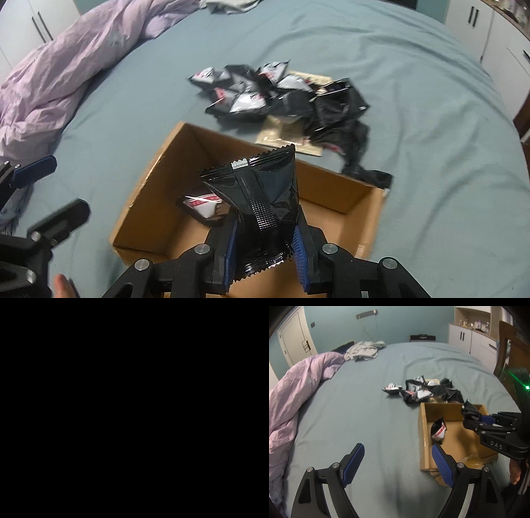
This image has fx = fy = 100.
(1) I need the actual distance from the open cardboard box at column 456, row 434 to pixel column 356, row 425, not the on-screen one. Give it in inches. Leave out the unit.
Solution: 11.4
(2) Along the camera's depth axis, how much farther is pixel column 356, row 425 than the open cardboard box at column 456, row 434 (inches)? Leave out the unit.
Solution: 1.8
(3) From where this photo was taken, how far away is pixel column 393, row 436 (inches)? Leave out the unit.
Solution: 10.1
(4) Check whether the distance from the camera to pixel column 320, row 365 is below 10 in.
Solution: no
(5) What's the camera depth reading for pixel column 463, row 371 (inches)? Leave out the unit.
Solution: 15.6
(6) Find which of pixel column 362, row 366 and pixel column 387, row 472 lies farther from the camera.
Solution: pixel column 362, row 366
(7) Looking at this photo, what's the depth of pixel column 465, row 441 (inches)? Leave out the unit.
Solution: 8.8
(8) If you stretched a string from pixel column 362, row 366 straight to pixel column 465, row 441, how long would it be (inches)? Leave out the unit.
Solution: 23.9
